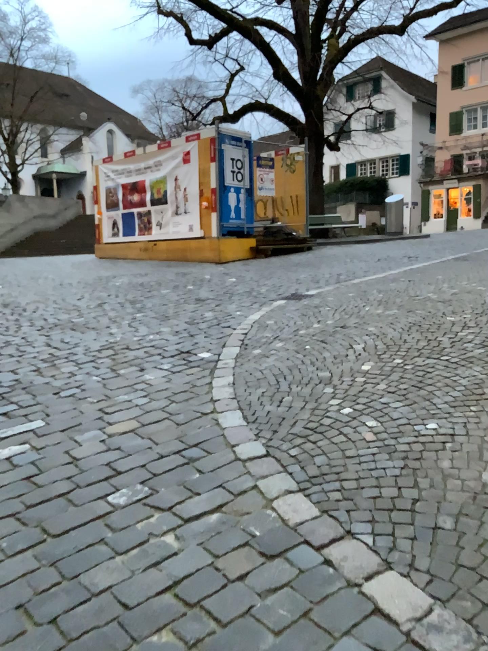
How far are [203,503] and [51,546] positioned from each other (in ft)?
2.08

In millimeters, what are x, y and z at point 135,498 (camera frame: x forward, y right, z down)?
(2391, -477, 793)

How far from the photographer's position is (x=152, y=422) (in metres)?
3.23

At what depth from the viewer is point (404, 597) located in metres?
1.77

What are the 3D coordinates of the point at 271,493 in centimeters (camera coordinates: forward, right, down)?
(242, 13, 78)

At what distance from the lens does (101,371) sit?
4168 mm

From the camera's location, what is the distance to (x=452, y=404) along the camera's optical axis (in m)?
3.09

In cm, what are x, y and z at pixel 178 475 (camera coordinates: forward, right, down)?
(260, -31, 75)

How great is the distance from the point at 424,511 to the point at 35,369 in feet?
10.5

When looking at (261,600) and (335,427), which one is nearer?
(261,600)

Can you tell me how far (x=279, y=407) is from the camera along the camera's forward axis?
11.1 feet

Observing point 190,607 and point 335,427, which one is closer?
point 190,607

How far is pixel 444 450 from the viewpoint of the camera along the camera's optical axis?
2.61 m

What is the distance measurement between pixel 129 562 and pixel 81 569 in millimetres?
168

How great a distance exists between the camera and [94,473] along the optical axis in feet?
8.57

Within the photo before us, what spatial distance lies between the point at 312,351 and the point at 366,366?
0.63m

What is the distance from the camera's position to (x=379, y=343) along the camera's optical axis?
4.46 m

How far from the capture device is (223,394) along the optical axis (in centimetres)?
368

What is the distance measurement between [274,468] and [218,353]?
6.72 ft

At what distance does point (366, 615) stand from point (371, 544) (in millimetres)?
340
